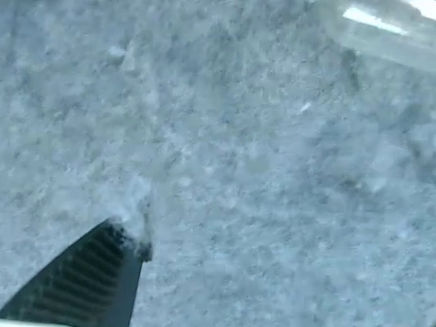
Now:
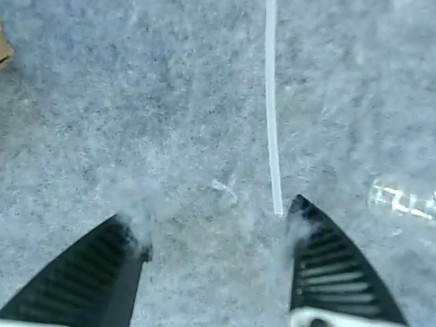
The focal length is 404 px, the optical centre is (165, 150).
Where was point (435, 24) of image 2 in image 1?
out of view
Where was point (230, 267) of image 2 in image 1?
[141, 162]
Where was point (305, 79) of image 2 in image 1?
out of view
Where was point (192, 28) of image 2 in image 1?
out of view
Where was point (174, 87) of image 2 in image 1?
out of view
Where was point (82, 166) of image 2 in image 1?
out of view
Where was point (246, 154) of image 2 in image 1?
[141, 21]
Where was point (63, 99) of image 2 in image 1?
out of view
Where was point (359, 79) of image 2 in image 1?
out of view
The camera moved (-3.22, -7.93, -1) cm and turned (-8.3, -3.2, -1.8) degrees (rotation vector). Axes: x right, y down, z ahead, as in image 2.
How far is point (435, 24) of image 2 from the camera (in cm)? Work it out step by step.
Match in image 1: out of view, so can't triangulate
Estimated depth: about 13.8 cm
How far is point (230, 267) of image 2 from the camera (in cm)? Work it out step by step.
Match in image 1: (141, 162)
Lens distortion: small
Without the rotation = (141, 162) rotated by (8.3, 3.2, 1.8) degrees = (164, 103)
Parallax in y = 103 - 267 = -164 px
Pixels from centre = 103 - 150 = -47 px
Depth = (focal length * move down - pixels from centre * move ahead) / parallax = (404 * (-7.93) - (-47) * (-1)) / (-164) = (-3203.72 - 47) / (-164) = -3250.72 / (-164) = 19.8 cm
